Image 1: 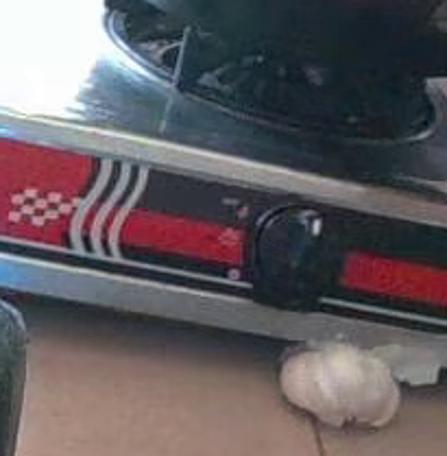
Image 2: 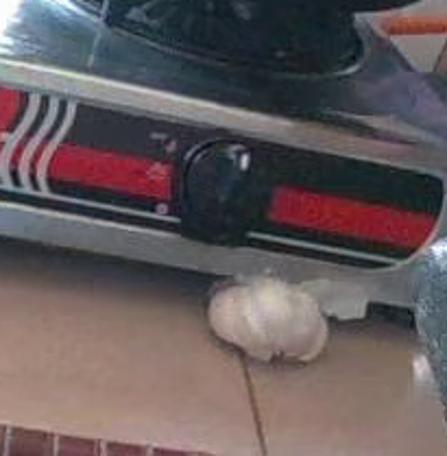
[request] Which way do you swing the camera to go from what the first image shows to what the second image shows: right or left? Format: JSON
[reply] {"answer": "right"}
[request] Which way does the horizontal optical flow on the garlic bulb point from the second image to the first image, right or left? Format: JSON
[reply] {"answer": "right"}
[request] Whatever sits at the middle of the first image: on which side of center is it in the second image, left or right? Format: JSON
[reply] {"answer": "left"}
